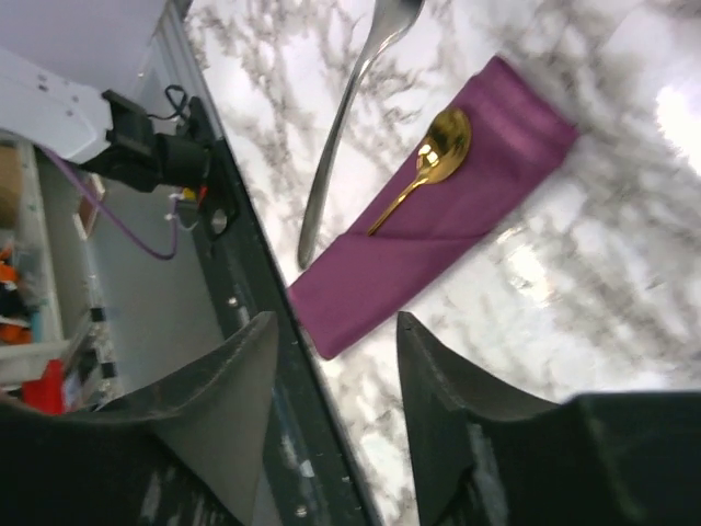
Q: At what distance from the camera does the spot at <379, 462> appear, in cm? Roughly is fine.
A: Roughly 37 centimeters from the viewpoint.
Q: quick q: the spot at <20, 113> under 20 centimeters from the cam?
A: Nope.
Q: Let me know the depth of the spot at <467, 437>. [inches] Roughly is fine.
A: Maybe 2 inches.
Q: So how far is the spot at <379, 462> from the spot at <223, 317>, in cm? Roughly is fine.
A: ~27 centimeters
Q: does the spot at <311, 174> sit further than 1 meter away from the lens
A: Nope.
